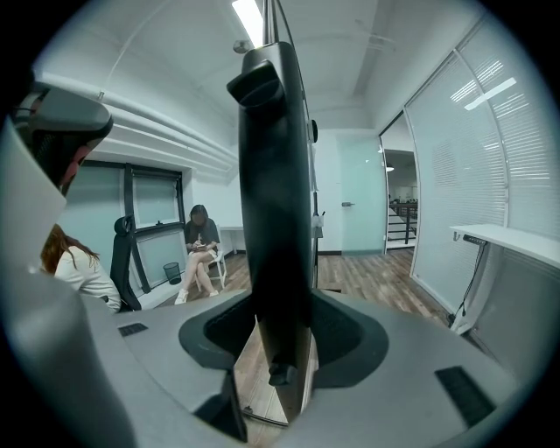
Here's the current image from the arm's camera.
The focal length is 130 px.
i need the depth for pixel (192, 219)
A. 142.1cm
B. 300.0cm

A

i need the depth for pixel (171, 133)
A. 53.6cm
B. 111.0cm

B

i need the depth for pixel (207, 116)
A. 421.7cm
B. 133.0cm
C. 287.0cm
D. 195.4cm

D

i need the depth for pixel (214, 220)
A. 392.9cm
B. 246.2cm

B

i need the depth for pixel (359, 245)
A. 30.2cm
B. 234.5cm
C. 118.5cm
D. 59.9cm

B

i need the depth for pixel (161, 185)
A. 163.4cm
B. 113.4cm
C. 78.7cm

A

